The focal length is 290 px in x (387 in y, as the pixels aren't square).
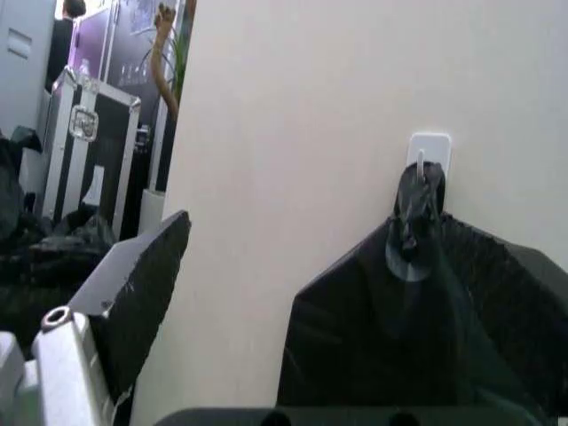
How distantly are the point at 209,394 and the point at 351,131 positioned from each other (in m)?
0.45

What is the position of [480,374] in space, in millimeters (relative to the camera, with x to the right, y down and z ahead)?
(210, 126, 297)

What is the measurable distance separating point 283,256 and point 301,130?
0.17 meters

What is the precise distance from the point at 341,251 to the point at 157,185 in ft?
3.62

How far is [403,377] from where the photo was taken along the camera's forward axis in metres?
0.34

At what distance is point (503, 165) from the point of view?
325 mm

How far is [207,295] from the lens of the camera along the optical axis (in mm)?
590

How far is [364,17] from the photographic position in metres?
0.45

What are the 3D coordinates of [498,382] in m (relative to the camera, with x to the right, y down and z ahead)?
(0.222, 0.128, 0.288)

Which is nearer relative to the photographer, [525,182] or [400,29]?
[525,182]

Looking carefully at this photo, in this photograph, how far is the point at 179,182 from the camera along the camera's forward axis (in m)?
0.70

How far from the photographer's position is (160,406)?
0.64 meters

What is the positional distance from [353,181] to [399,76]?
129 mm

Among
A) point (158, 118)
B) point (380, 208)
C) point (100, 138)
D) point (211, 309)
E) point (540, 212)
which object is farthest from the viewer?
point (158, 118)

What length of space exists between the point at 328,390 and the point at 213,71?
562 millimetres

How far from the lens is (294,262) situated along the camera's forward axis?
0.48m

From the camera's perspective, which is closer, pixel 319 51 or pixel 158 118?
pixel 319 51

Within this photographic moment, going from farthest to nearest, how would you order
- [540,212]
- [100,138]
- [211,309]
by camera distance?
1. [100,138]
2. [211,309]
3. [540,212]

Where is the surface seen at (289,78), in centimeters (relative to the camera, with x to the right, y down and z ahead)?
(1.7, -18.9, 53.2)

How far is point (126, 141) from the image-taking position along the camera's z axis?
3.463ft

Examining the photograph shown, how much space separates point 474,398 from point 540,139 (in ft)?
0.72

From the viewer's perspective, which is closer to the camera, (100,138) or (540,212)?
(540,212)

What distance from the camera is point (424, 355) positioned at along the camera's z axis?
32.8 cm
